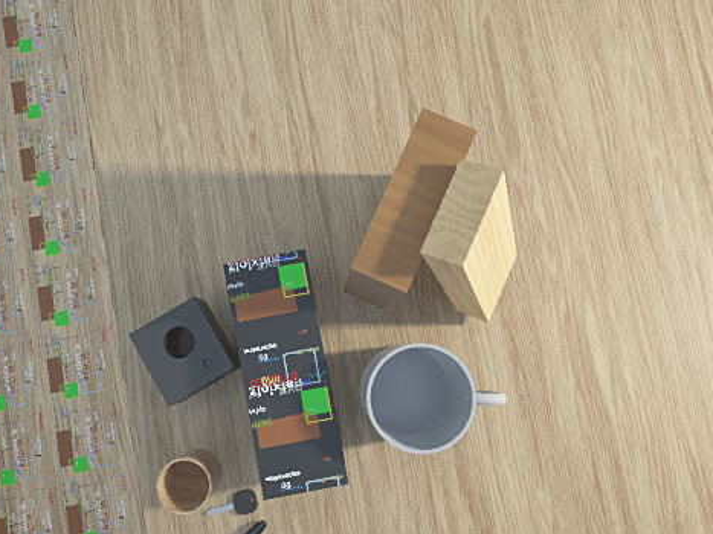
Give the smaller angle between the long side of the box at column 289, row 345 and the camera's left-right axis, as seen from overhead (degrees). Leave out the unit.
79
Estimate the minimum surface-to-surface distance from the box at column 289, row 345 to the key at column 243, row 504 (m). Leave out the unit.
0.02
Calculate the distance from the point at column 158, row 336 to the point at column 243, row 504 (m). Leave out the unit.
0.19
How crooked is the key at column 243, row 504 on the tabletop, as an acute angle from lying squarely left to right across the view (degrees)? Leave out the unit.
16
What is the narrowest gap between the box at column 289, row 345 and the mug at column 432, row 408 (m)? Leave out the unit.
0.03
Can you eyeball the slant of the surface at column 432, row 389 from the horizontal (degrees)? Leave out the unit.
0
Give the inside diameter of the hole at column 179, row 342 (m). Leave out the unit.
0.03
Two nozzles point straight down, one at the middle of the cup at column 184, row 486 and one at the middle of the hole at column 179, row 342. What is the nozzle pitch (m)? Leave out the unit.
0.13
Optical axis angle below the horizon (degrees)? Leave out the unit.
81
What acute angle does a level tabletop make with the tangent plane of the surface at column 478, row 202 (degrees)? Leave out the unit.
21
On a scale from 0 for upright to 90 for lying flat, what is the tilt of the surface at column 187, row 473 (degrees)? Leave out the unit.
90
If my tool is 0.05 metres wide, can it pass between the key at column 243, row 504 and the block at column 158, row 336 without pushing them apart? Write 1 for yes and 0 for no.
1
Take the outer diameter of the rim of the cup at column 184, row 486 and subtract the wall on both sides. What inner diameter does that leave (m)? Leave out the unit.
0.05
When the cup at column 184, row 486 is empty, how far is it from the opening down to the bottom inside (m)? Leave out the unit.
0.05
